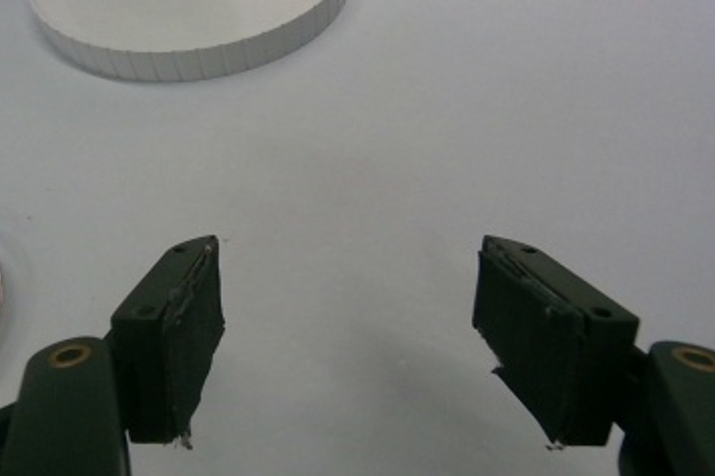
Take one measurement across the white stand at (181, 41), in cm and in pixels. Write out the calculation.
Physical span ≈ 12.2 cm
Opposite edges: (51, 41), (308, 41)
Span in pixels = 308 - 51 = 257 px
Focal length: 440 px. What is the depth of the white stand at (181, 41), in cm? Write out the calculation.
Distance = focal length × physical span / span in pixels = 440 × 12.2 / 257 = 20.9 cm
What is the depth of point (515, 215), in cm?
15.8
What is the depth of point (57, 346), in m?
0.065
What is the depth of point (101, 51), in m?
0.192
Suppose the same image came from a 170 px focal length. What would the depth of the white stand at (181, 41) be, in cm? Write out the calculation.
Distance = focal length × physical span / span in pixels = 170 × 12.2 / 257 = 8.1 cm
